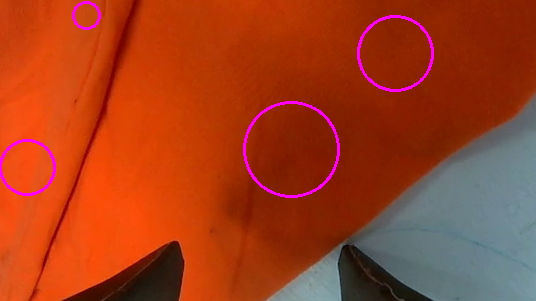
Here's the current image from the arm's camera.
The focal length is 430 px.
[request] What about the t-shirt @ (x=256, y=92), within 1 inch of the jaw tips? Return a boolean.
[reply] False
